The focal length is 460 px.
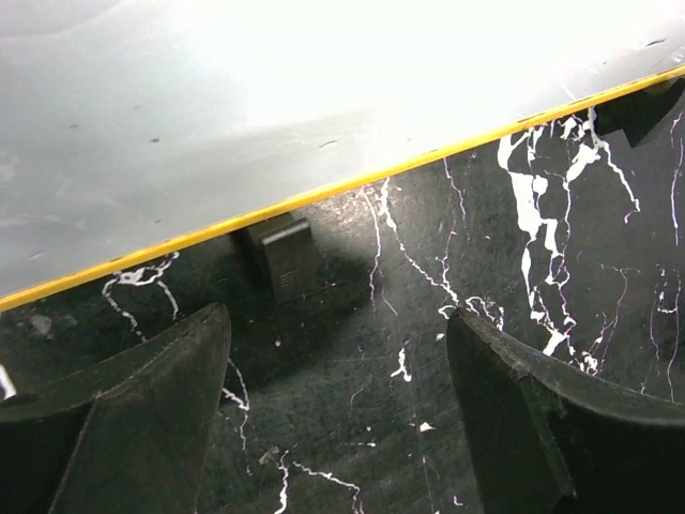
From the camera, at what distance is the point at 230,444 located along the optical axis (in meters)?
0.166

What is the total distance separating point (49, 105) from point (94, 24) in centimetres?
2.4

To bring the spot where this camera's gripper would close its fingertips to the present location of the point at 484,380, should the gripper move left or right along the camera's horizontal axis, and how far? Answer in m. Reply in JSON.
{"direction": "right", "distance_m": 0.036}

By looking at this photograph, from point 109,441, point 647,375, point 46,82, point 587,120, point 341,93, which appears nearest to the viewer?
point 109,441

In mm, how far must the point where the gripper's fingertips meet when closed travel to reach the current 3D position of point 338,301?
18

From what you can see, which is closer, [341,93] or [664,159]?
[341,93]

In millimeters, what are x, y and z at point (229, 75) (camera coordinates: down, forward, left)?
(-51, 131, 32)

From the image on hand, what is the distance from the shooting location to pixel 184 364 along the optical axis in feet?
0.354

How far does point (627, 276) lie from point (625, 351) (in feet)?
0.145

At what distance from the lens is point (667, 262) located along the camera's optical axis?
0.762 feet

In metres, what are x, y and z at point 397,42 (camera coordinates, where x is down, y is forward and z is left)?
(-0.067, 0.145, -0.017)

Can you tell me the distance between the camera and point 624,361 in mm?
242

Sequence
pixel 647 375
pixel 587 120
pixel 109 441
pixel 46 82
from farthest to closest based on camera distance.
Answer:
pixel 647 375
pixel 587 120
pixel 46 82
pixel 109 441

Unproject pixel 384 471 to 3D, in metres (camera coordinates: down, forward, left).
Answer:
(0.093, 0.198, -0.018)

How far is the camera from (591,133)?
0.623ft

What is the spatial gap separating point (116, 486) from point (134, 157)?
86 millimetres

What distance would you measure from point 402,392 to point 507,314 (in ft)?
0.187

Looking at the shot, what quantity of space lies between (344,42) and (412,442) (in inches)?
6.31

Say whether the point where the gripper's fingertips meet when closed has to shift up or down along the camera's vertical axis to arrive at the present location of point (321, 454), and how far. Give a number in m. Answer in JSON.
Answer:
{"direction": "down", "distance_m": 0.059}

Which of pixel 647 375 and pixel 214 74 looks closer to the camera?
pixel 214 74

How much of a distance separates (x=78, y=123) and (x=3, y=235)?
0.116 feet

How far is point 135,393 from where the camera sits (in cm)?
8.2

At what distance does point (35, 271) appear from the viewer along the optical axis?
12.6 centimetres

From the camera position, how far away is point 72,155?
123 millimetres

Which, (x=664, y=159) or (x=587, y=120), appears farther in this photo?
(x=664, y=159)

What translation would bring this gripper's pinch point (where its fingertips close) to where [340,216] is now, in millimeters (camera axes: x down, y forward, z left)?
(-33, 9, -1)

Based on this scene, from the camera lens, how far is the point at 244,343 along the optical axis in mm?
157
